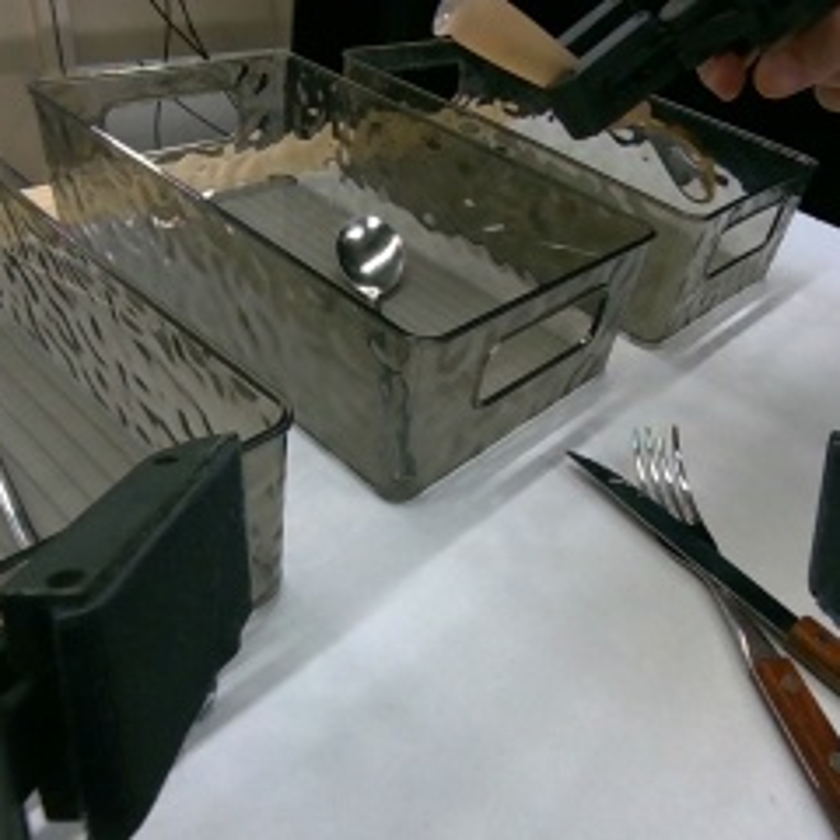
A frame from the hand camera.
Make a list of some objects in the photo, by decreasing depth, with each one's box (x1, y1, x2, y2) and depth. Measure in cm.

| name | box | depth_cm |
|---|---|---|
| clear gray plastic bin | [343, 38, 816, 343] | 49.3 |
| clear gray plastic bin | [32, 52, 651, 500] | 45.9 |
| metal spoon | [336, 214, 406, 304] | 38.8 |

